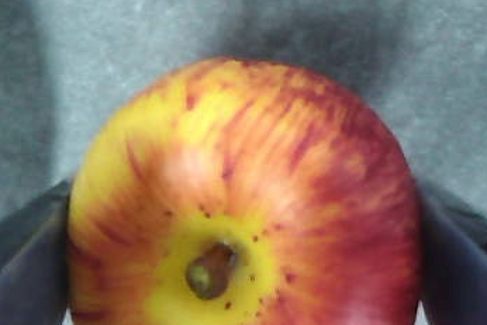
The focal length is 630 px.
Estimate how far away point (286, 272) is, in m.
0.103
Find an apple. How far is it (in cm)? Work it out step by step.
Location: (245, 200)
Edge pixels: (69, 234), (418, 234)
Span in pixels = 418 - 69 = 349 px
Real span ≈ 6.0 cm
Distance = focal length · real span / span in pixels = 630 · 6.0 / 349 = 10.8 cm
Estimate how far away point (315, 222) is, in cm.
10.1
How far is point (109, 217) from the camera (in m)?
0.108
